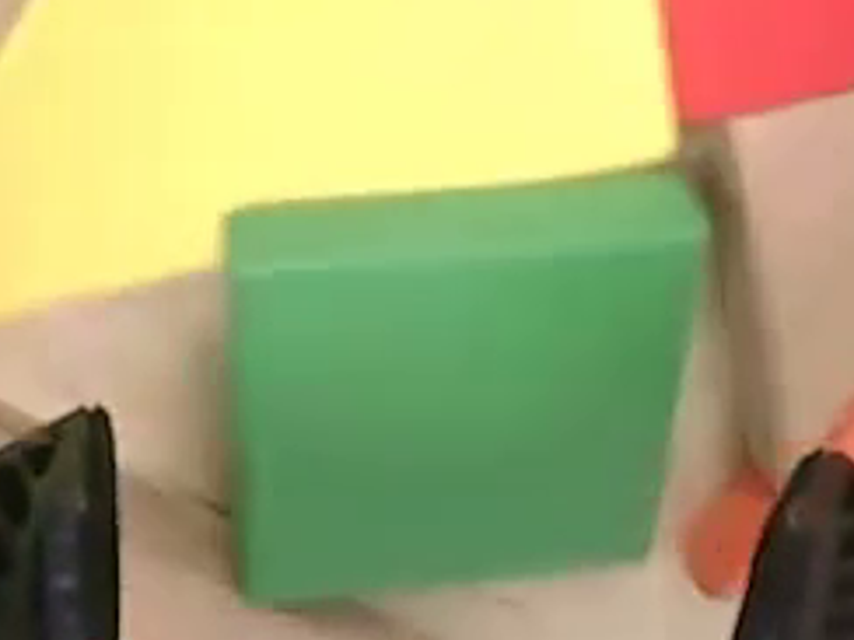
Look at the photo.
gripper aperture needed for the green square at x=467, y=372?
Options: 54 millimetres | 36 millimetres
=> 36 millimetres
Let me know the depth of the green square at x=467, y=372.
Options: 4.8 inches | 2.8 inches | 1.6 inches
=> 4.8 inches
